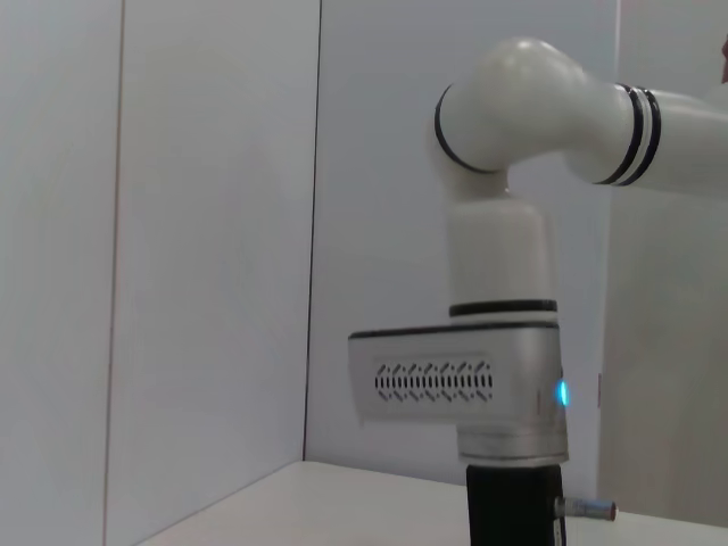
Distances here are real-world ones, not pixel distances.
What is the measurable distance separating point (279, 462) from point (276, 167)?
38.5cm

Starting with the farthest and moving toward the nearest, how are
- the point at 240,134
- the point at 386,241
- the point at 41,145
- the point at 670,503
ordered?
1. the point at 670,503
2. the point at 386,241
3. the point at 240,134
4. the point at 41,145

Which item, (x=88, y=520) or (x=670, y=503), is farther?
(x=670, y=503)

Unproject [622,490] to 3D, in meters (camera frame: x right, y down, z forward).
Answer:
(0.621, 0.502, 1.634)

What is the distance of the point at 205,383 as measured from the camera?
0.74 m

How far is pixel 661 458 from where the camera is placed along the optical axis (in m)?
1.61

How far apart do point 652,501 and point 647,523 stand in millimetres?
940

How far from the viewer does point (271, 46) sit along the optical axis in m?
0.85

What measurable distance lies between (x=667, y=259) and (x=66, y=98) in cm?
142.8

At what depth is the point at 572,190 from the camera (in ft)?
2.94

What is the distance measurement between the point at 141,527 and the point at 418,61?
0.67 meters

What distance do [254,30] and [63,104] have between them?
32.7cm

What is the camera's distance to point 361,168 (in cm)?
97.5

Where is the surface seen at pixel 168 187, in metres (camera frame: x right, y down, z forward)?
(-0.181, -0.086, 0.670)

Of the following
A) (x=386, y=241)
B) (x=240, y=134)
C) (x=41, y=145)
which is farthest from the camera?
(x=386, y=241)

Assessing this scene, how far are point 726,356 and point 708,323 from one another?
0.08 m

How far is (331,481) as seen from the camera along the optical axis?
884 millimetres

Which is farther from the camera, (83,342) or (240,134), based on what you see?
(240,134)

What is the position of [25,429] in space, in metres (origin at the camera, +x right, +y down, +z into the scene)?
(-0.247, 0.115, 0.523)

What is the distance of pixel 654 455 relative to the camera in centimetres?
161.4

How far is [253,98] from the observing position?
815mm

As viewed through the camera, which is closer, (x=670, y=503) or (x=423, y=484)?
(x=423, y=484)

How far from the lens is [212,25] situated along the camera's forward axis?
2.389 ft
